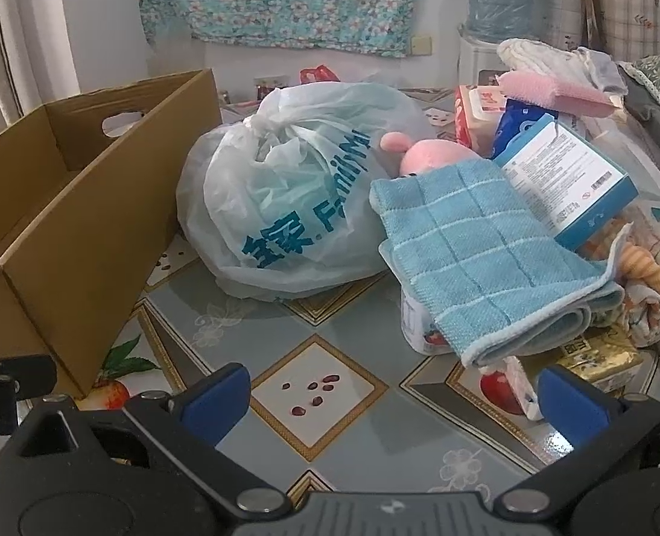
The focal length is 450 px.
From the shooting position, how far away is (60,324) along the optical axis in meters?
0.254

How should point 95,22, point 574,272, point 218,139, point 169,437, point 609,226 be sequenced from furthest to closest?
point 95,22, point 218,139, point 609,226, point 574,272, point 169,437

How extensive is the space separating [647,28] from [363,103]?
175.8cm

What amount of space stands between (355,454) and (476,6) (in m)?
1.761

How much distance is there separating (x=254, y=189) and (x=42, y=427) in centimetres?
25.0

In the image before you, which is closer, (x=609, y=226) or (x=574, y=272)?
(x=574, y=272)

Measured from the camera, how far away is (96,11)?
1.402 m

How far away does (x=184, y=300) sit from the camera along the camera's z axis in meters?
0.345

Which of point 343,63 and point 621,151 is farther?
point 343,63

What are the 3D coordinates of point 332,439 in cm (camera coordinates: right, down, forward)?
(0.0, 9.6, 24.0)

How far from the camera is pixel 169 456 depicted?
71 millimetres

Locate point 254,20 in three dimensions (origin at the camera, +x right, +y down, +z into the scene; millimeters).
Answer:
(-359, -1064, 1731)

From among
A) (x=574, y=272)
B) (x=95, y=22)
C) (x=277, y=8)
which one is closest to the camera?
(x=574, y=272)

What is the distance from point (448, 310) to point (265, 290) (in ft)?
0.495

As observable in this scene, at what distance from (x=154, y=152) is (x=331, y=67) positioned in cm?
166.4

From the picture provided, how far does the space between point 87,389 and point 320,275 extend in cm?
18.5

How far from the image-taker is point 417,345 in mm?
275

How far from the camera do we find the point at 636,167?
327 millimetres

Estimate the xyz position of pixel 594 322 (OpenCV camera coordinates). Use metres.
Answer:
(0.153, 0.033, 0.229)

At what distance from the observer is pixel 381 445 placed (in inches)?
9.22

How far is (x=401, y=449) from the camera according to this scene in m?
0.231

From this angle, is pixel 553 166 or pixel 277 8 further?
pixel 277 8

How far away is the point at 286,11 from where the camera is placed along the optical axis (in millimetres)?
1704
